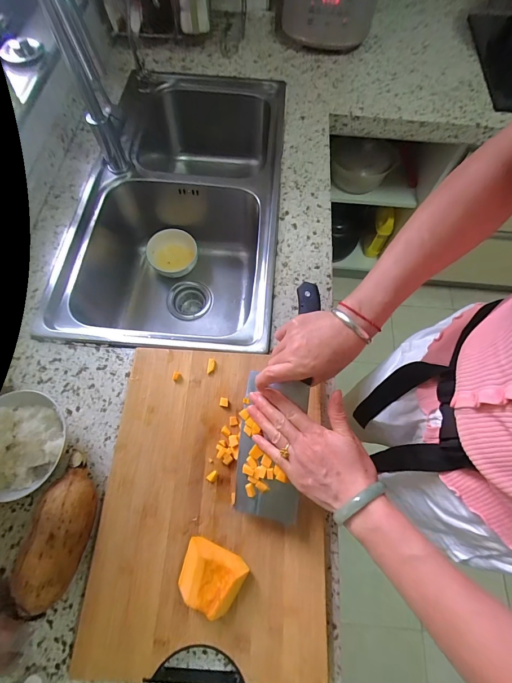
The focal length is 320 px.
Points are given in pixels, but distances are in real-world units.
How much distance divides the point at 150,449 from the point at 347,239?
3.826 ft

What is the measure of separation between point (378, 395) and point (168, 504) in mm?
340

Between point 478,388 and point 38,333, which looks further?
point 38,333

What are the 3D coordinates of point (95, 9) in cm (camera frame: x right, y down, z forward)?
(-38.4, -79.0, 75.8)

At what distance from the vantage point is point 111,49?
0.81 meters

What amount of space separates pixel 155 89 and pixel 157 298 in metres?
0.52

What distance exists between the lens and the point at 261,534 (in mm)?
414

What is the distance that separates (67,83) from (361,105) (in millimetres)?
679

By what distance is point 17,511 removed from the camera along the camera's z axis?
0.44 m

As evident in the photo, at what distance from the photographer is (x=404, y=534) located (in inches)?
11.73

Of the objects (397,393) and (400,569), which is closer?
(400,569)

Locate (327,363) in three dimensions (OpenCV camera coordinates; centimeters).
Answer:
(8.2, 2.5, 36.3)

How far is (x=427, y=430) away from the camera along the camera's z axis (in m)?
0.37

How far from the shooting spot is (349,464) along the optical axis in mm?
345

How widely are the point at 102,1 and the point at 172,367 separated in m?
0.92

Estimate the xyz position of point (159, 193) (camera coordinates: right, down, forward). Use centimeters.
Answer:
(-21.7, -33.3, 71.7)

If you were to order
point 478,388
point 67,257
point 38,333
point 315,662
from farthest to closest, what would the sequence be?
point 67,257
point 38,333
point 315,662
point 478,388

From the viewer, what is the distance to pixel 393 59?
2.853 feet

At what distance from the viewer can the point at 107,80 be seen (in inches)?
30.56

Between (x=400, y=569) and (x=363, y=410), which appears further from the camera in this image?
(x=363, y=410)

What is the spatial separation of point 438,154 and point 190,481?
3.921ft

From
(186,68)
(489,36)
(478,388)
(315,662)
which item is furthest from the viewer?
(489,36)

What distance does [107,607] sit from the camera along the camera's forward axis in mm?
384
